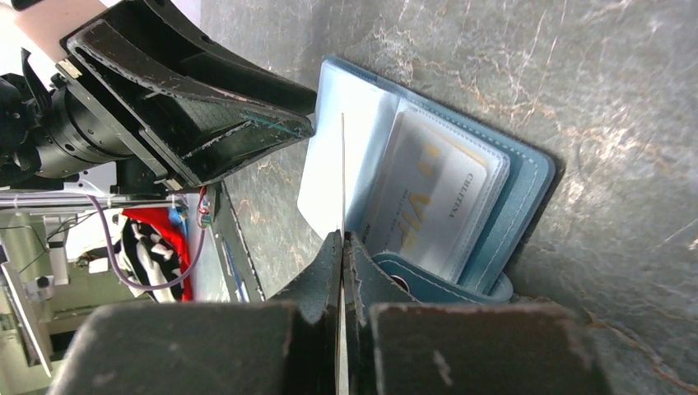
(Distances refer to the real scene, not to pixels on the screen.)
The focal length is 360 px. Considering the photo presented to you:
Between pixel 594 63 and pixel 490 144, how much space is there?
3.6 centimetres

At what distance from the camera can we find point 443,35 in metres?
0.14

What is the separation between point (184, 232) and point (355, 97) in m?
0.92

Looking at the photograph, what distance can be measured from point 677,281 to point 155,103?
0.759 ft

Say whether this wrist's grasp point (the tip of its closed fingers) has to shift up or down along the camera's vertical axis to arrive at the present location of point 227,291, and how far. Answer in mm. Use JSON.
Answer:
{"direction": "down", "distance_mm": 120}

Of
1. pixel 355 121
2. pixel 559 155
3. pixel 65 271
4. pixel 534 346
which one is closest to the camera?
pixel 534 346

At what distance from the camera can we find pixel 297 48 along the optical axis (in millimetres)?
270

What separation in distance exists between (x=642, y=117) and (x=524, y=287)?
5.9 centimetres

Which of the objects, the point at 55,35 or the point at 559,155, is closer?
the point at 559,155

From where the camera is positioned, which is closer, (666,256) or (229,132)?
(666,256)

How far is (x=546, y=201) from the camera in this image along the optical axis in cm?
10.8

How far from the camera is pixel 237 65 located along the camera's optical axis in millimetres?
221

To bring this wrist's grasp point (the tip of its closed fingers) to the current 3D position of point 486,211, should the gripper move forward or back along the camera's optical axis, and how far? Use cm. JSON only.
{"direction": "back", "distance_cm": 2.9}

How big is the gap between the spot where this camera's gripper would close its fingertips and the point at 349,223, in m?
0.04

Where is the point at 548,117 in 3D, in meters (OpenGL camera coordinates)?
(0.061, 0.025, -0.106)

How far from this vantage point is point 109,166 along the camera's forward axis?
509 millimetres

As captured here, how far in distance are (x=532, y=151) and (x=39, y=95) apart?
0.28 m

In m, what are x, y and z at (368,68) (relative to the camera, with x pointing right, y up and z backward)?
(0.011, 0.069, -0.189)

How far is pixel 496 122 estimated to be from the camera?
0.12 metres

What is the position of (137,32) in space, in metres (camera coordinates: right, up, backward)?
(-0.123, 0.097, -0.206)

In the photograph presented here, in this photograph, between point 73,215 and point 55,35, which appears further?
point 73,215

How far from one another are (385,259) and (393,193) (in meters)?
0.04

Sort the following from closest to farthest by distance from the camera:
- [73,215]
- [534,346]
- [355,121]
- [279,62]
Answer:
1. [534,346]
2. [355,121]
3. [279,62]
4. [73,215]

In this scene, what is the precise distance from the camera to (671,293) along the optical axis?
8.3 centimetres

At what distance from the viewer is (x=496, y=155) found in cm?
11.7

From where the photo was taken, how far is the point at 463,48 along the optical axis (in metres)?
0.13

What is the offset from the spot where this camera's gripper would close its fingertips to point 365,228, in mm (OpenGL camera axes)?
(11, 2, -32)
